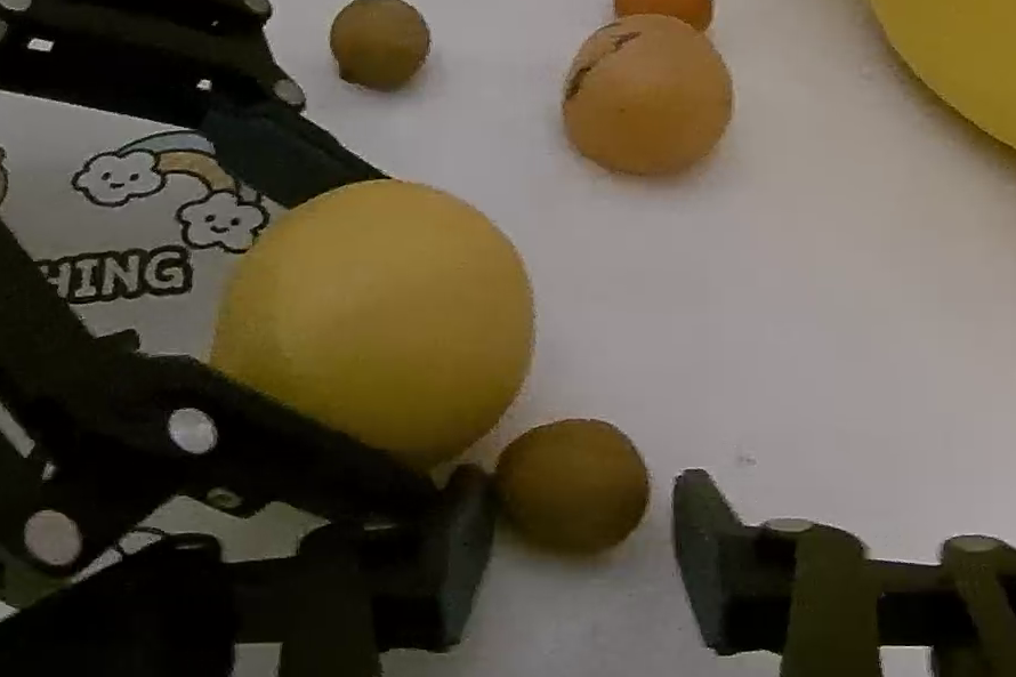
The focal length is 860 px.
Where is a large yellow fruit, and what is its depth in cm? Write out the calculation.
Location: (378, 309)
Edges: (256, 244), (524, 378)
Span in the image = √((524 − 256)² + (378 − 244)²) = 300 px
True span ≈ 5.0 cm
Distance = focal length × true span ÷ span in the image = 860 × 5.0 ÷ 300 = 14.3 cm
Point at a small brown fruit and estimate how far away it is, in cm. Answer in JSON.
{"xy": [378, 42], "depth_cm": 22.4}
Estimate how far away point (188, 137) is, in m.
0.213
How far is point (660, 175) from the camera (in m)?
0.237
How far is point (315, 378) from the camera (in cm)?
12.8
